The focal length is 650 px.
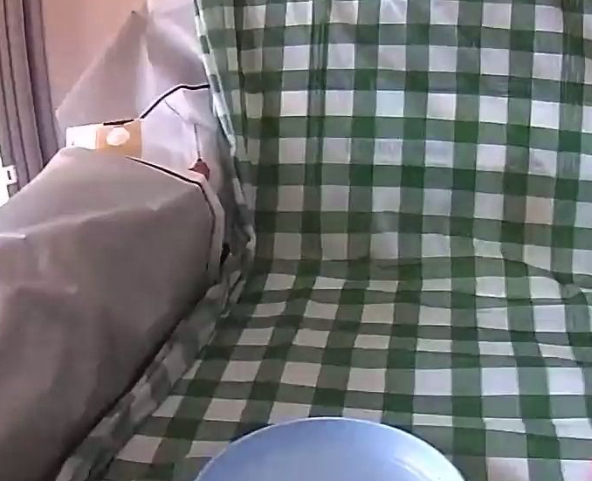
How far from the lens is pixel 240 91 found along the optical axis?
79.3 centimetres

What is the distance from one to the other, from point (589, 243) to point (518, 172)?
12.1cm

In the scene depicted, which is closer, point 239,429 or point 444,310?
point 239,429

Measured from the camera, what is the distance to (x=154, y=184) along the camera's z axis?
66.0 centimetres

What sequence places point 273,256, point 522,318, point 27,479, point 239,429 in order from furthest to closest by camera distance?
1. point 273,256
2. point 522,318
3. point 239,429
4. point 27,479

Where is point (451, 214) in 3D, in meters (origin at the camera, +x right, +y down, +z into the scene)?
(0.183, -0.033, 0.762)

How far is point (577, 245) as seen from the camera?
2.380ft

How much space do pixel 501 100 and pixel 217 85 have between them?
1.103 feet

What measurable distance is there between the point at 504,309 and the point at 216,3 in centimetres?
51.5

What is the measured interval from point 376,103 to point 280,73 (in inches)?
4.94

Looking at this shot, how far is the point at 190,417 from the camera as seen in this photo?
1.803 feet

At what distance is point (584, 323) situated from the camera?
634mm

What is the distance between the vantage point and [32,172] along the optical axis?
1.121 meters

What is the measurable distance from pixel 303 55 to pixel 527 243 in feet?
1.168

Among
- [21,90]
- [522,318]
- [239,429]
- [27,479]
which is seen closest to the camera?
[27,479]

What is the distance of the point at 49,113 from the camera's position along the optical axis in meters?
1.154

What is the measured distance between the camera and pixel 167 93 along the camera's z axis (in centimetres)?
84.4

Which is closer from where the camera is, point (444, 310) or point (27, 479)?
point (27, 479)

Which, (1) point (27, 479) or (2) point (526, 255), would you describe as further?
(2) point (526, 255)

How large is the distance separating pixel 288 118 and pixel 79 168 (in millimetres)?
265

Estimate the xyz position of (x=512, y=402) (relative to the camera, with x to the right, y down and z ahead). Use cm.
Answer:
(18.8, 14.1, 53.8)

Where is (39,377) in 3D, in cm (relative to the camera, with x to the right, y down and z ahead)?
(-19.1, 9.1, 44.8)

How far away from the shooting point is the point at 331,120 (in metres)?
0.785
